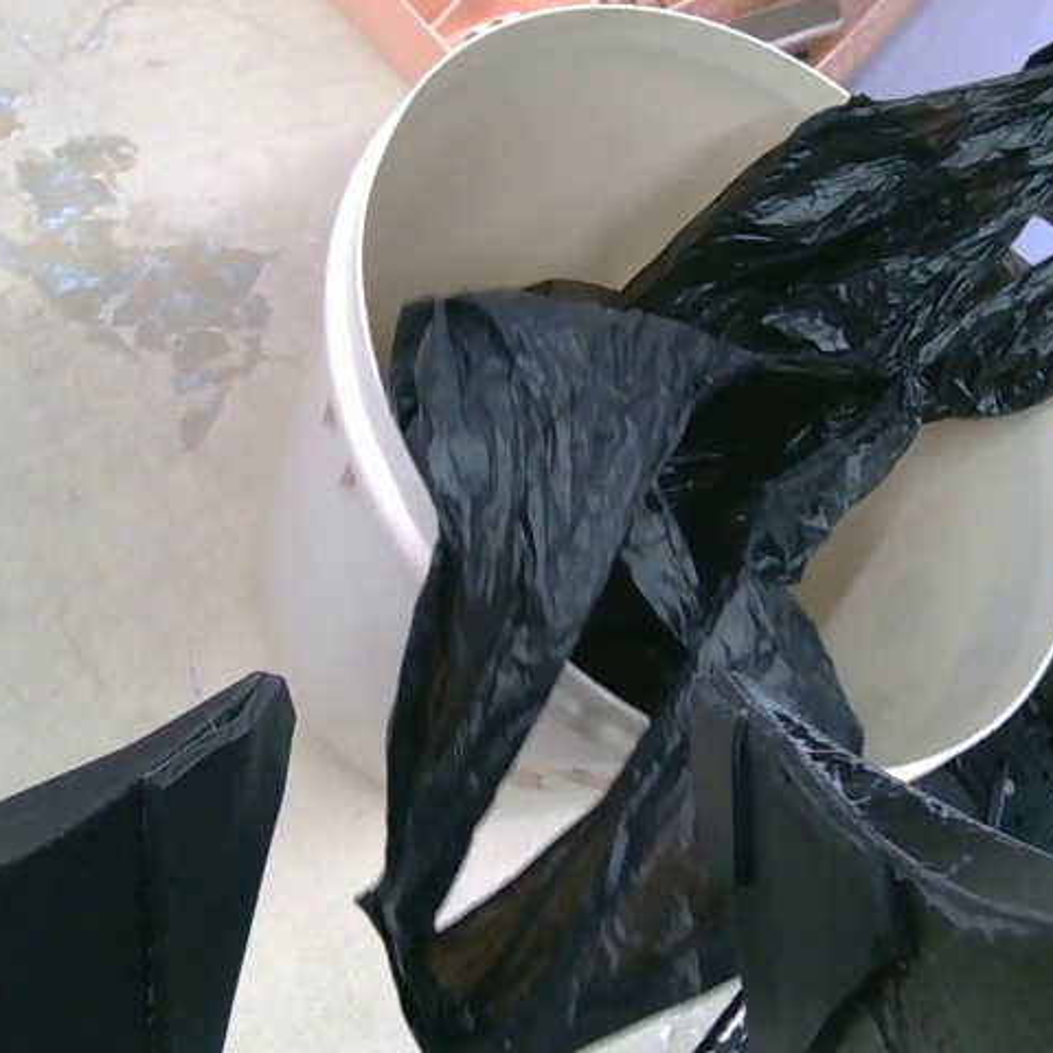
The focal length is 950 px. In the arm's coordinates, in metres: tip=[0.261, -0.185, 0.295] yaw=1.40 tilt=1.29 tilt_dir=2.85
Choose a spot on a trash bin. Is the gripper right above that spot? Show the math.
Trash bin: at (553, 152)
Going straight down, the gripper lands at: (423, 751)
Offset right in the picture ≈ 0.040 m
Offset up in the picture ≈ 0.204 m
Picture right, in the arm's axes = (cos(yaw), sin(yaw)) = (cos(1.40), sin(1.40)) = (0.170, 0.985)
Picture up, in the arm's axes = (-sin(yaw), cos(yaw)) = (-0.985, 0.170)
Move = offset right * picture right + offset up * picture up = 0.040 * (0.170, 0.985) + 0.204 * (-0.985, 0.170) = (-0.194, 0.074) m
New position = tip + move = (0.261, -0.185) + (-0.194, 0.074) = (0.067, -0.111) m
Distance to move = sqrt((-0.194)^2 + 0.074^2) = 0.208 m
Lined up (within 0.02 m)? 0.208 >= 0.02, so no
